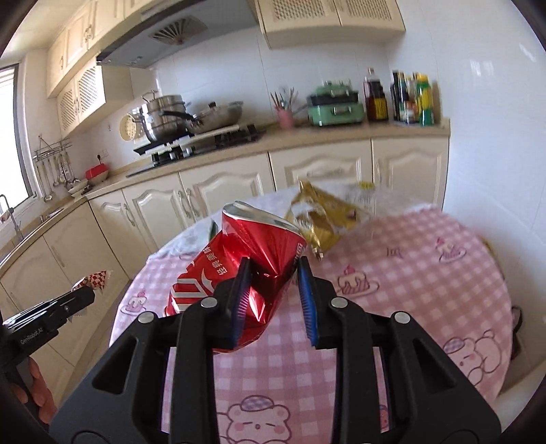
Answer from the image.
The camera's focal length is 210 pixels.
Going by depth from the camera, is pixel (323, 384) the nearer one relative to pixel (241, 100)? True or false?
True.

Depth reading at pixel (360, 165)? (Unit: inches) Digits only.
30.8

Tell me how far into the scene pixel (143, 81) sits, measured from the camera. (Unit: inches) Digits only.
45.4

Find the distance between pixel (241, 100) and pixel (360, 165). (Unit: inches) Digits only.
34.4

